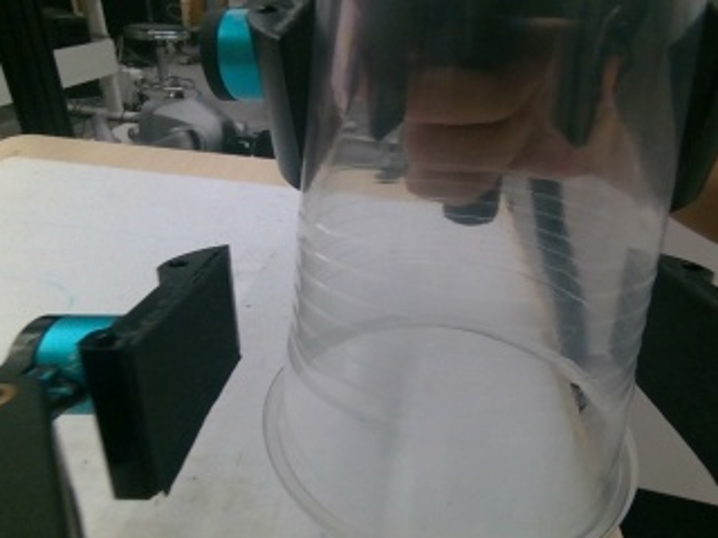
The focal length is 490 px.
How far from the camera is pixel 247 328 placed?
12.39 inches

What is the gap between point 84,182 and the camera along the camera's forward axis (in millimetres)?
478

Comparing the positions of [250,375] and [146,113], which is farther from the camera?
[146,113]

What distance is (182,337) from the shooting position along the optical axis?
0.273 ft

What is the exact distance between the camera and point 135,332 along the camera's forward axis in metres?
0.07

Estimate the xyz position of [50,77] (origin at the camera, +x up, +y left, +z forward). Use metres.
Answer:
(0.448, 0.718, 1.162)

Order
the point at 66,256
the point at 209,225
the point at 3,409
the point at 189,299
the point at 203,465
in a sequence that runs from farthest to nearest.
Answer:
the point at 209,225, the point at 66,256, the point at 203,465, the point at 189,299, the point at 3,409

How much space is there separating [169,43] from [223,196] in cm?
314.0

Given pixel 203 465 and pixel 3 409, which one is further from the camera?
pixel 203 465

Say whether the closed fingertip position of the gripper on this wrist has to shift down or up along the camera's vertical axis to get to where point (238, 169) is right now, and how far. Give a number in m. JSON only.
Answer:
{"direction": "up", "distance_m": 0.120}

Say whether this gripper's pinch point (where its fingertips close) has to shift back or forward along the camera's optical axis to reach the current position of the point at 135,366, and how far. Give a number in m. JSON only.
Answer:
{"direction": "back", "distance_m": 0.043}

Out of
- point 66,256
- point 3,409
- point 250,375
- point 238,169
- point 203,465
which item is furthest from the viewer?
point 238,169

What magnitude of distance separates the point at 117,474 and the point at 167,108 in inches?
89.39

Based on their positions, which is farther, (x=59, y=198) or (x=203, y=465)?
(x=59, y=198)

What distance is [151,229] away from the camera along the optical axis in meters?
0.41

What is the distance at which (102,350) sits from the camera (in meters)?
0.07

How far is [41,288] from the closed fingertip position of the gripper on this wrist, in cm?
31.7

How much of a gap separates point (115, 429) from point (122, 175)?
0.48 metres

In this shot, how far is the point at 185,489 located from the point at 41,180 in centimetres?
38.6

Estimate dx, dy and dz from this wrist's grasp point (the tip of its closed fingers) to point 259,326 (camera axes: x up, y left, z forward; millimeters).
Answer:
(-29, 79, 204)

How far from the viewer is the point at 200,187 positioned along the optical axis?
0.49 metres

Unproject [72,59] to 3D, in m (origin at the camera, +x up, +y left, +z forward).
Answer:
(0.948, 1.290, 2.246)

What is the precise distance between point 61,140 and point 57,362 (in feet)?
2.08

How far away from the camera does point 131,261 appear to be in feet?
1.21

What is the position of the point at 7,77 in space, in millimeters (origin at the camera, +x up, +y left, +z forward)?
(434, 793, 1131)

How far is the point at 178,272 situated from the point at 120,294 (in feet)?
0.89

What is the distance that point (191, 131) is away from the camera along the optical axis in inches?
77.84
